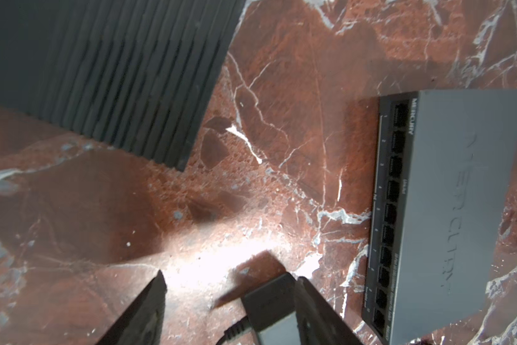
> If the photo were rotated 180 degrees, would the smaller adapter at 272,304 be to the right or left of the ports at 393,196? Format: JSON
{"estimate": "right"}
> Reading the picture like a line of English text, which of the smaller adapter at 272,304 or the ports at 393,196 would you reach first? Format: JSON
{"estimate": "the smaller adapter"}
